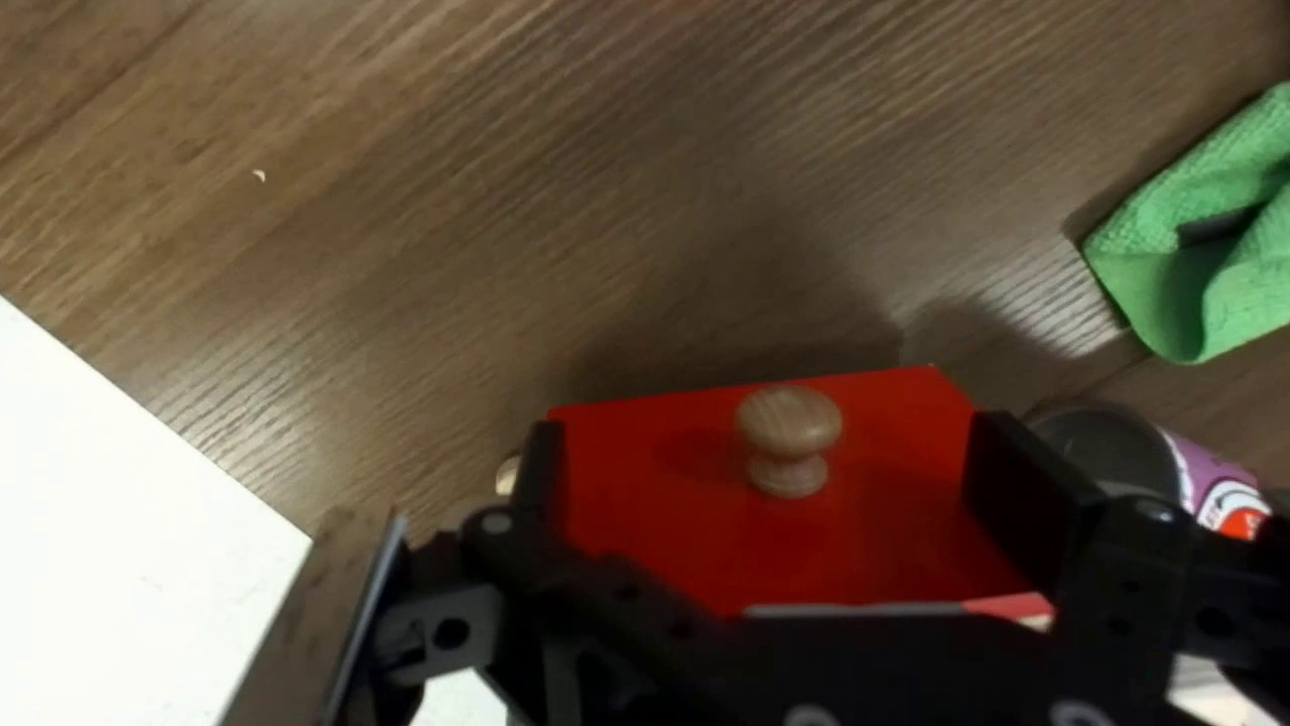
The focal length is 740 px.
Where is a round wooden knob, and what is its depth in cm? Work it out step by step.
Position in the image: (786, 416)
Edges: (789, 386), (789, 497)
Size in the image = 497 - 386 = 111 px
True size ≈ 2.5 cm
Distance = focal length · true size / size in the image = 740 · 2.5 / 111 = 16.7 cm
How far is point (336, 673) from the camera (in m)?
0.08
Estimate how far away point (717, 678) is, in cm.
7.3
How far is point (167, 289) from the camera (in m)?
0.20
